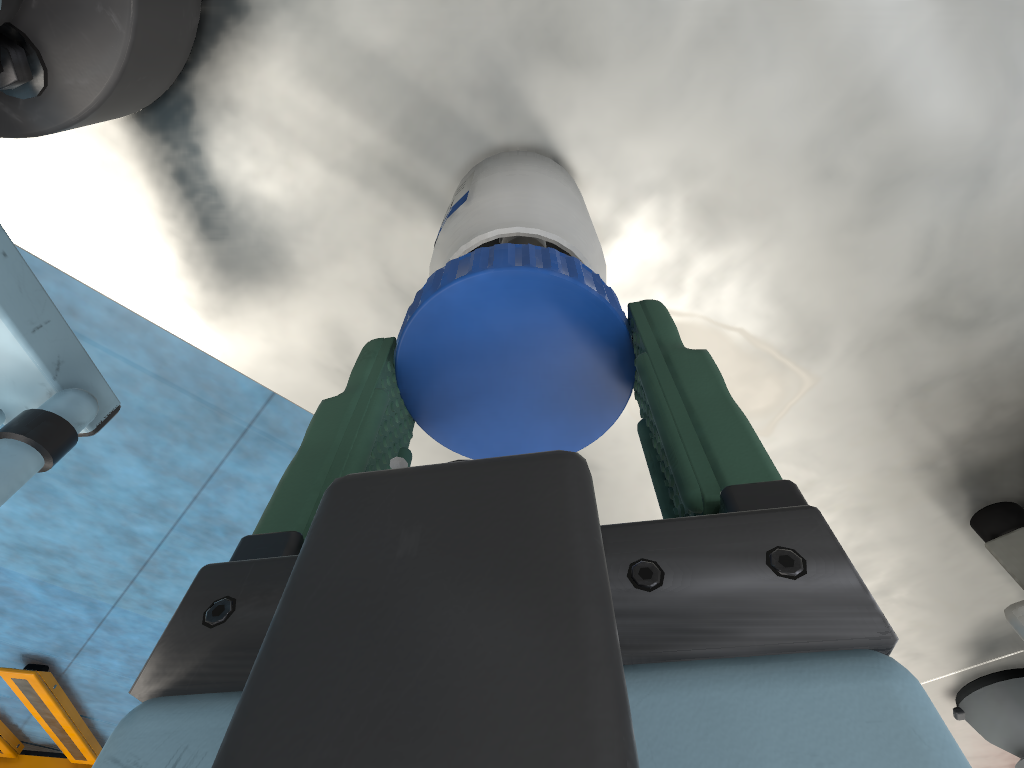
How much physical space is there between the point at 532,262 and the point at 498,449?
6.4 cm

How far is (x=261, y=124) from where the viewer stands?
0.238m

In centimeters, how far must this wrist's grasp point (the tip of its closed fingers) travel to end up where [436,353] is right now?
2.9

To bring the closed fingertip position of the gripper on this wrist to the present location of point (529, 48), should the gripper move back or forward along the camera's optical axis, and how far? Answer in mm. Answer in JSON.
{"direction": "forward", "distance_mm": 61}

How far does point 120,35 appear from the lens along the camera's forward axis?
180 millimetres

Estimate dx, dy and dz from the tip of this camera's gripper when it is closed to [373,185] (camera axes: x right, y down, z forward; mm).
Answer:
(-72, -93, 96)

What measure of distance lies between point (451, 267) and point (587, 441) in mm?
69

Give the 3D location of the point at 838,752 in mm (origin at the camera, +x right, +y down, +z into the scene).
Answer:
(31, 35, 47)

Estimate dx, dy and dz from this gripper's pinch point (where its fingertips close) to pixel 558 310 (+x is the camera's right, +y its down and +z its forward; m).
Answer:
(0.011, -0.011, -0.025)

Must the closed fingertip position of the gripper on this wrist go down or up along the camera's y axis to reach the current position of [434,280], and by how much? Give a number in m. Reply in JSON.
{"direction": "up", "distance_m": 0.020}

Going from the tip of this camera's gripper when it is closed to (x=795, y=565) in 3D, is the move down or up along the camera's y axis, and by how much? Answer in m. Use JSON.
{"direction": "down", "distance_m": 0.032}

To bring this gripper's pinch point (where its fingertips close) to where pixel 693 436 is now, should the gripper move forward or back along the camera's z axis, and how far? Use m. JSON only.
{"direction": "back", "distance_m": 0.060}

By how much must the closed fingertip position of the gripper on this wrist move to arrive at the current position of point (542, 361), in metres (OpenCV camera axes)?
(0.008, 0.002, -0.016)

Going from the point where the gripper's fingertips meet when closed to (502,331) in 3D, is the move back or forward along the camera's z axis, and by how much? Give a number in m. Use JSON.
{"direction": "back", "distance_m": 0.022}

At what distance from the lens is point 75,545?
1651 millimetres

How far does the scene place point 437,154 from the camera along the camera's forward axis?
9.64 inches

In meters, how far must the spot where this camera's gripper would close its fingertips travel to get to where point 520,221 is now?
0.049

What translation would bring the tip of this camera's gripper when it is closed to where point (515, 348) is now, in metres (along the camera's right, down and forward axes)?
(0.000, -0.001, -0.018)

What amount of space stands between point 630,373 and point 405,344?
6.5 centimetres

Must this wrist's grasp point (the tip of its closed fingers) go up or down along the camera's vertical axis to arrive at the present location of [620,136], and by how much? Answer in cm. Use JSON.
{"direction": "up", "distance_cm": 11.1}
